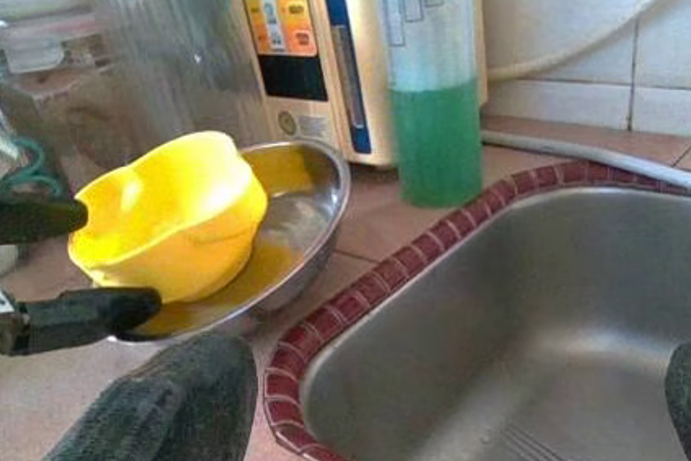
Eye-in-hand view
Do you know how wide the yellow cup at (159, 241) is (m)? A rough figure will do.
0.10 metres

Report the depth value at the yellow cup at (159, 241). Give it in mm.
325 millimetres

